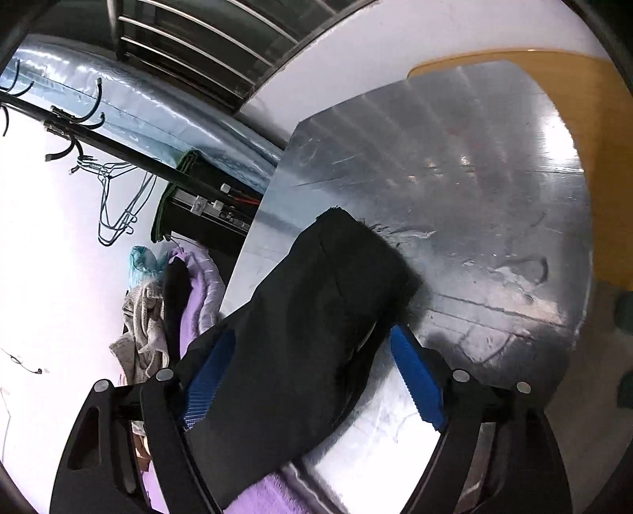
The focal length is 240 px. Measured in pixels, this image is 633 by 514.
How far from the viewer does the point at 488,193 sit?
121mm

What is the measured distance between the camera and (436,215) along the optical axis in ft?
0.493

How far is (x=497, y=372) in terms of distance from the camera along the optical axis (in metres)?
0.087

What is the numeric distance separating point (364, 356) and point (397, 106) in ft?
0.851

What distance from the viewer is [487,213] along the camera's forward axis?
119 millimetres

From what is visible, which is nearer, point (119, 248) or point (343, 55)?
point (343, 55)

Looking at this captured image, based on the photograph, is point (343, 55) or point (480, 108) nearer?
point (480, 108)

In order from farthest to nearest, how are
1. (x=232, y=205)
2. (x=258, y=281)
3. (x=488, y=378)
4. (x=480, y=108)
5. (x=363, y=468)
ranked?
1. (x=232, y=205)
2. (x=258, y=281)
3. (x=480, y=108)
4. (x=363, y=468)
5. (x=488, y=378)

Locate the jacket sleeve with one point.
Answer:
(328, 297)

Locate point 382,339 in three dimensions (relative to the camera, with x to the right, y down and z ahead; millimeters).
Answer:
(46, 49, 151)

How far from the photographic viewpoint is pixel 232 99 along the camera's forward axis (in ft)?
2.047

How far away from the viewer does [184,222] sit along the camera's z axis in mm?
767

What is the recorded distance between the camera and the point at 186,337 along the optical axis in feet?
1.674

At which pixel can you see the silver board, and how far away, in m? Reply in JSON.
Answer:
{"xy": [455, 178], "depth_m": 0.145}

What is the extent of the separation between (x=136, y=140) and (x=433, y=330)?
1.345 metres

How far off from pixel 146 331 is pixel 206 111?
0.668 metres

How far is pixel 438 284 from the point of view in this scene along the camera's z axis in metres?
0.134

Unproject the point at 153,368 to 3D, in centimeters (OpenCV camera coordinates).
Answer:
(-43.1, 28.5, 52.3)

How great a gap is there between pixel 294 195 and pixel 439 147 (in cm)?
19.2
